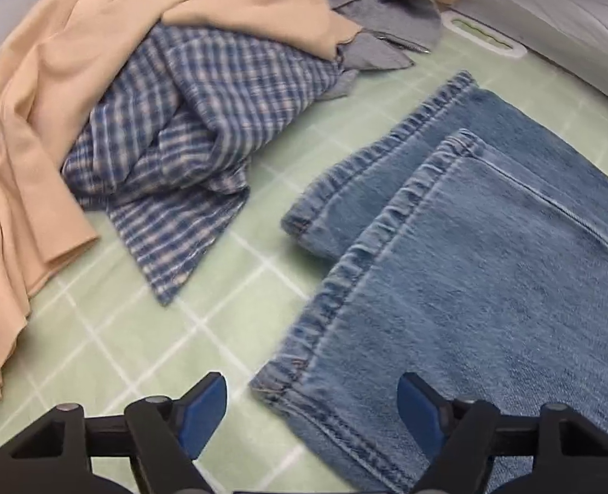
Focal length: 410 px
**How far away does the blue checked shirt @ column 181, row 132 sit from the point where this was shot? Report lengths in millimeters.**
around 221 mm

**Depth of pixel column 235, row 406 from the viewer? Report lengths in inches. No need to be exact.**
around 7 in

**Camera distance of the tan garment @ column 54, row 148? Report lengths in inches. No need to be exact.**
around 8 in

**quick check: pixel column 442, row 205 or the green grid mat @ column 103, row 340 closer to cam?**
the green grid mat @ column 103, row 340

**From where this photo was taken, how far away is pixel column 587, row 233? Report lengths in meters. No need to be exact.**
around 0.22 m

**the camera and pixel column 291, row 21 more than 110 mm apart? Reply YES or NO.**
YES

